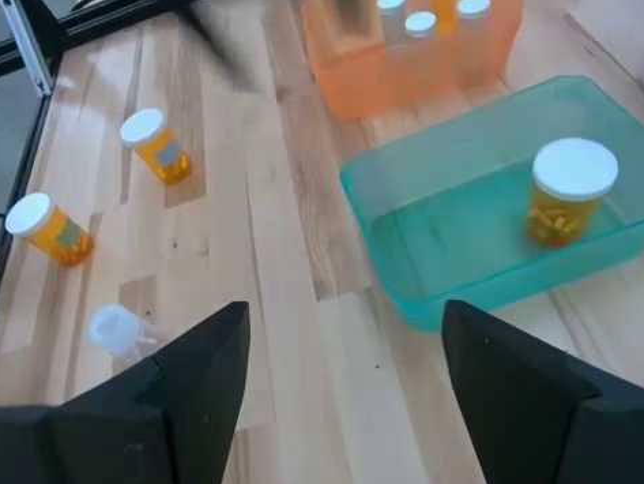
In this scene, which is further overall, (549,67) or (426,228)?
(549,67)

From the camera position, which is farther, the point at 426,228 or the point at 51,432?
the point at 426,228

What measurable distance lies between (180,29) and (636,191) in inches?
23.77

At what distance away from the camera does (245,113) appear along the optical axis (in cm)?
49.1

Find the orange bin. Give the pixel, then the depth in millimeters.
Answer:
[415,52], 386 millimeters

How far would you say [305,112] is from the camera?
0.467 m

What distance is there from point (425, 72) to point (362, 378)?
0.903 feet

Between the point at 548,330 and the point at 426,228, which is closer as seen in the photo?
the point at 548,330

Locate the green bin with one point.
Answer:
(516, 214)

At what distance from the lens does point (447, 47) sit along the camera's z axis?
386 millimetres

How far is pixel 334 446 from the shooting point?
283 mm

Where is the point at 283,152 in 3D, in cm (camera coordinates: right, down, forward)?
(-3.9, -9.0, 44.3)

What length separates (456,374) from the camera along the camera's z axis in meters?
0.097

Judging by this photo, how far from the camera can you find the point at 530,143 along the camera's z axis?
356mm

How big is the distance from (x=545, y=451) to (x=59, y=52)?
0.834 metres

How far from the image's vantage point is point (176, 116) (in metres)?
0.521

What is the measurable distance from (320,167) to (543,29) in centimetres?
26.6

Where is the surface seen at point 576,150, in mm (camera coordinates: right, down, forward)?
(159, -57, 282)

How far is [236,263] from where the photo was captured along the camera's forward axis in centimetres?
38.1
